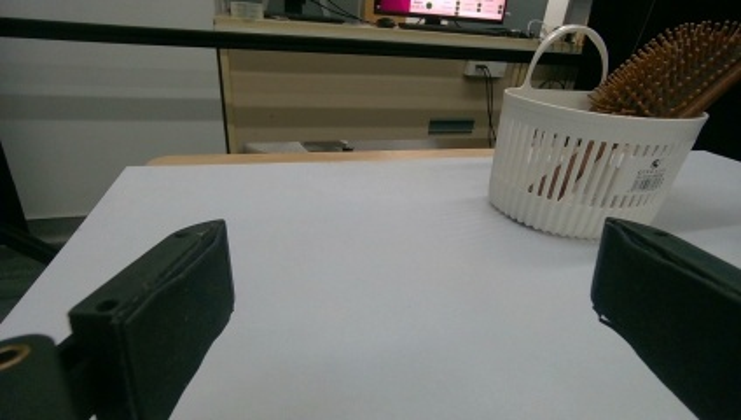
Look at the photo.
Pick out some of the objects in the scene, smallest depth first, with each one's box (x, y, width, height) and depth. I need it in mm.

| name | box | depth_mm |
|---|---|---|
| white plastic basket | [489, 24, 219, 214] | 283 |
| brown hairbrush | [589, 21, 152, 96] | 309 |
| black computer mouse | [376, 18, 21, 10] | 1479 |

